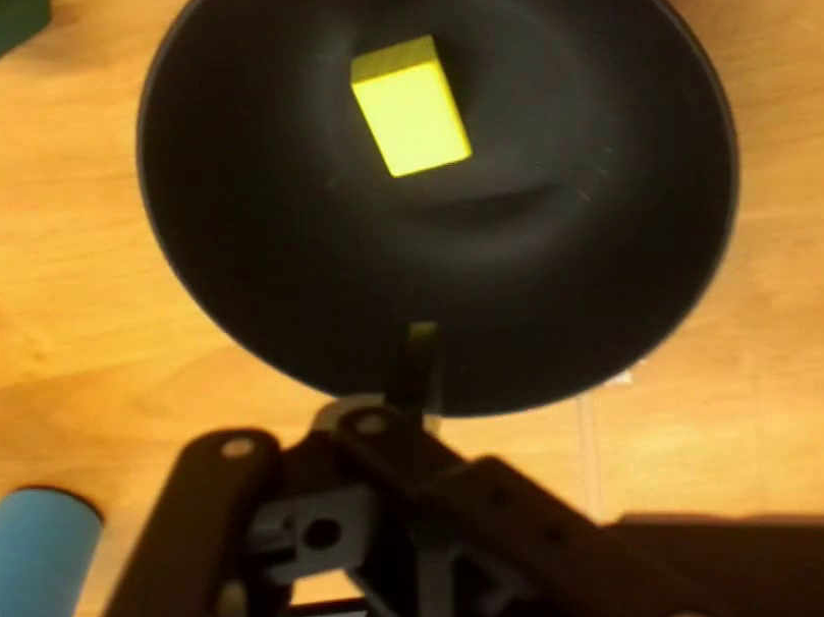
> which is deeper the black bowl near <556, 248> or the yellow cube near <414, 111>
black bowl
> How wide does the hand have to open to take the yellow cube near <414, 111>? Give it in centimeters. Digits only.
2.9
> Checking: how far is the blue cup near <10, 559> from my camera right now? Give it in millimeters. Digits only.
372
